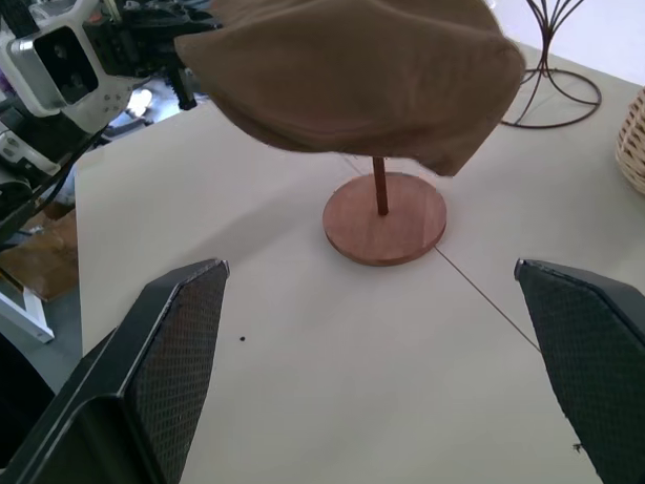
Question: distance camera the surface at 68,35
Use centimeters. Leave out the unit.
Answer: 24.1

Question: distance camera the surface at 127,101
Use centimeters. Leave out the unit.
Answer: 29.2

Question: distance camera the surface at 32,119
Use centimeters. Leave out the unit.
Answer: 28.2

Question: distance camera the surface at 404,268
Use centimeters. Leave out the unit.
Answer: 44.4

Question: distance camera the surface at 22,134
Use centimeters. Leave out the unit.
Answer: 28.4

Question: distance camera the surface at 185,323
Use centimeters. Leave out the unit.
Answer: 7.4

